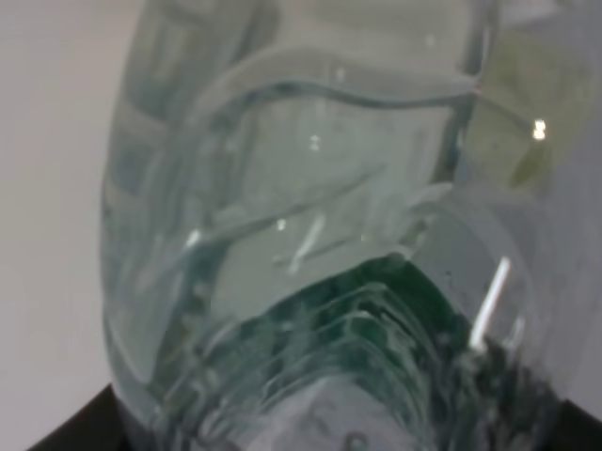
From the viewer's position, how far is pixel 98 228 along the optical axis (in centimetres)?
25.5

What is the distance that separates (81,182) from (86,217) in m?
0.024

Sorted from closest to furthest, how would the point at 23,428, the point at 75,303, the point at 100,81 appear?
the point at 100,81, the point at 75,303, the point at 23,428

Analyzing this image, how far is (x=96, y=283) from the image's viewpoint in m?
0.284

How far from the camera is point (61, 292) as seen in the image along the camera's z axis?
268 millimetres

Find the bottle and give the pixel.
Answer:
(310, 236)

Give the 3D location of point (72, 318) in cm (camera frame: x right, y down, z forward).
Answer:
(-11.5, 4.6, 29.1)

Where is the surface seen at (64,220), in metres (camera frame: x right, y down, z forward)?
(-0.096, -0.004, 0.233)

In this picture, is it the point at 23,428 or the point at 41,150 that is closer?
the point at 41,150

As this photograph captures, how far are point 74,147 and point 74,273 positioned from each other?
0.263 feet

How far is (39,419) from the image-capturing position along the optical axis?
1.139ft

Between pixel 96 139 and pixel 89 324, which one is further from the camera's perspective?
pixel 89 324

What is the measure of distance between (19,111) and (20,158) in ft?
0.065

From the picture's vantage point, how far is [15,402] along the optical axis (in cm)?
31.1

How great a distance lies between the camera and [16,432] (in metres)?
0.338

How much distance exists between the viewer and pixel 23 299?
251 mm

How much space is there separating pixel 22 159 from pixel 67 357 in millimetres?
157

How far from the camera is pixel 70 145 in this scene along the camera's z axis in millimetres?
206
